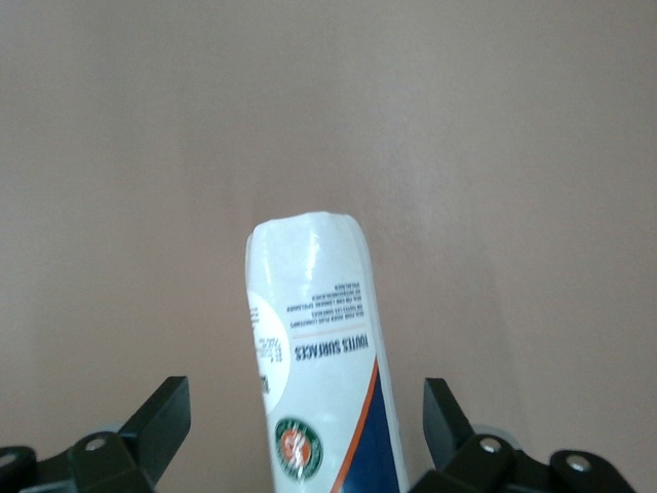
Check: the spot at pixel column 262, row 69 nearer than 5 inches to camera?
A: No
B: Yes
Answer: A
distance from camera to the spot at pixel column 303, row 221?
A: 15.2 inches
B: 8.3 inches
Answer: B
Measure the spot at pixel column 247, row 150 to the spot at pixel column 262, row 69, straight line.
A: 2.5 inches
B: 1.6 inches
Answer: A
Say the depth of the spot at pixel column 243, row 394.
A: 17.2 inches
B: 6.7 inches
C: 10.7 inches
Answer: C
If I'm looking through this camera, how far away is the spot at pixel column 139, row 327?
A: 22.1 inches
B: 11.4 inches
Answer: B
In this picture, how far from the camera is the spot at pixel column 253, row 438?
A: 3.4 inches
B: 6.0 inches
C: 10.6 inches
Answer: C
